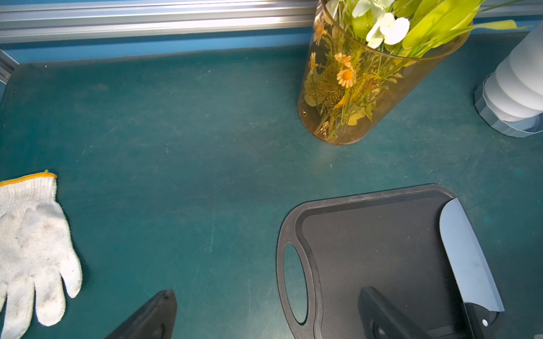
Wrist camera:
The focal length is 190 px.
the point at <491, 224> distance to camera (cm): 30.0
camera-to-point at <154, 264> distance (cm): 26.1
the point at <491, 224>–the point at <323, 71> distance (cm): 35.0
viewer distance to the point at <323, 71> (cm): 23.5
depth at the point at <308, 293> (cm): 26.0
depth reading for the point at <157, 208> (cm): 28.3
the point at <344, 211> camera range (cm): 29.4
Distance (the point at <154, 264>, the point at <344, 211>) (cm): 28.2
